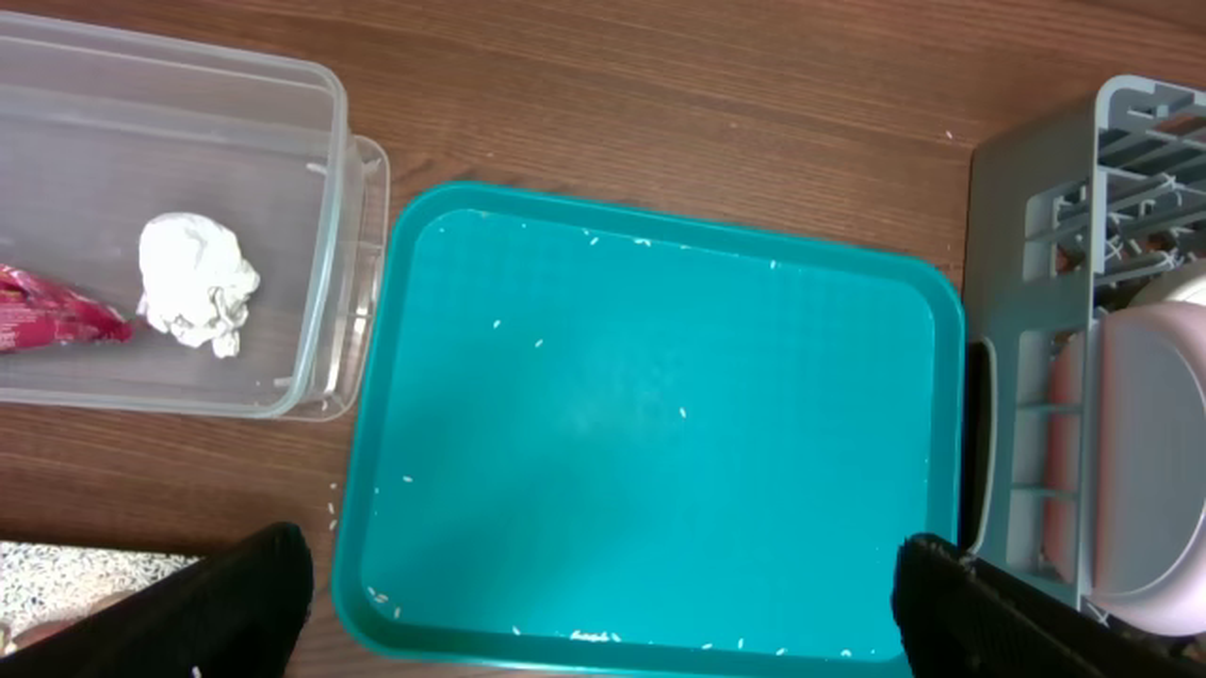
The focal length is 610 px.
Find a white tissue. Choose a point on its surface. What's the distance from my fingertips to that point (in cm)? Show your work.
Where the fingertips would meet: pixel (598, 557), depth ≈ 9.5 cm
White tissue: pixel (198, 274), depth ≈ 35.0 cm
Forward = object depth - fingertip depth = 35.0 - 9.5 = 25.5 cm
Right of the fingertips ≈ -23.3 cm
Down from the fingertips ≈ -7.2 cm
Straight-line distance = √(forward² + right² + down²) = √(25.5² + (-23.3)² + (-7.2)²) = 35.3 cm
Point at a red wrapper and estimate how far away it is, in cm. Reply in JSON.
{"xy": [48, 313], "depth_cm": 34.4}
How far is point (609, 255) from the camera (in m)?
0.43
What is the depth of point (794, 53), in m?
0.47
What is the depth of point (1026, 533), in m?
0.39
